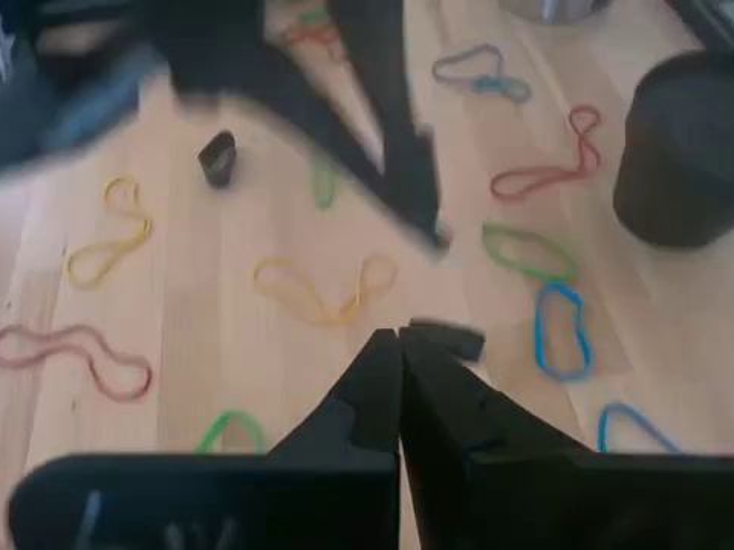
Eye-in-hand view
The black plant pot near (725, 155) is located 323 millimetres from the end effector's fingertips.
